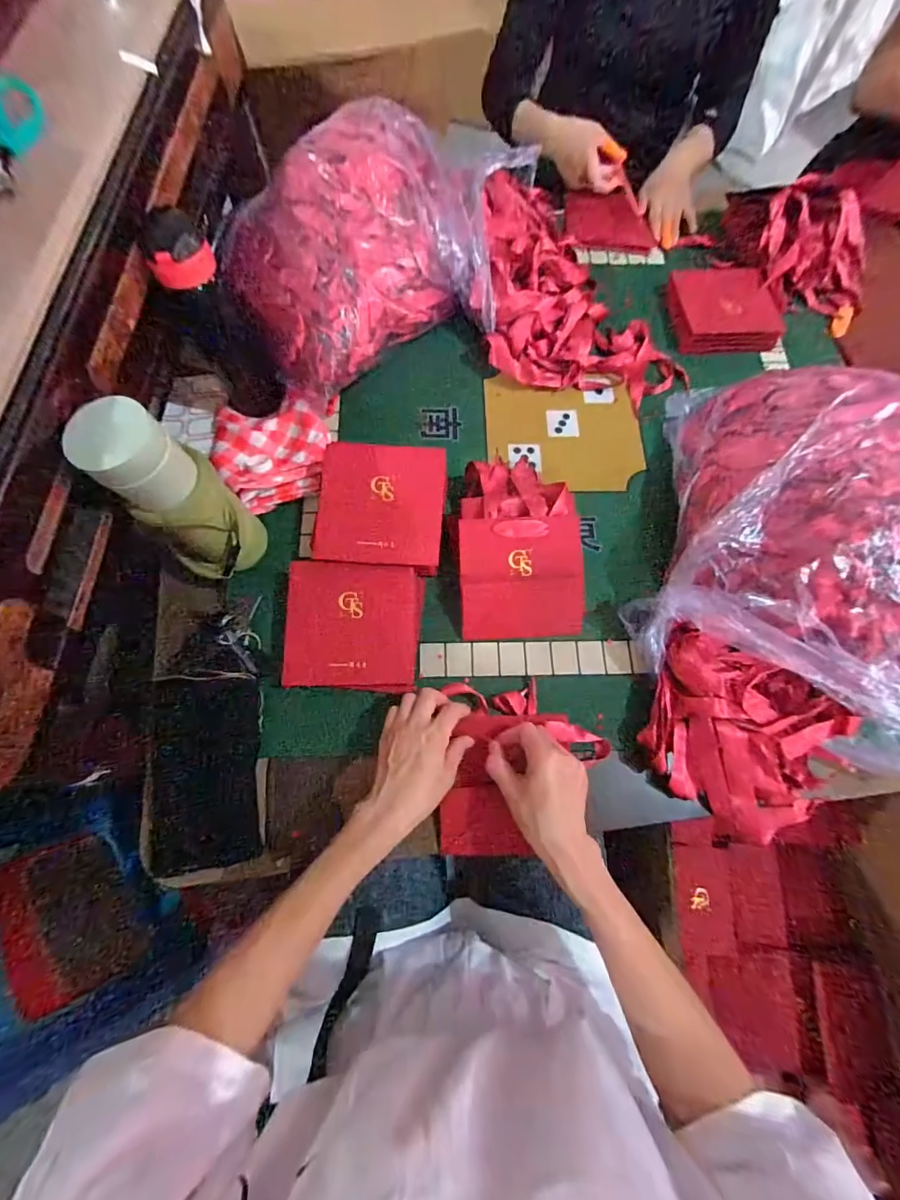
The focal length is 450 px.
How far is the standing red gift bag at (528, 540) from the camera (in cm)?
53.4
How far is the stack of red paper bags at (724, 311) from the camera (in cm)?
68.2
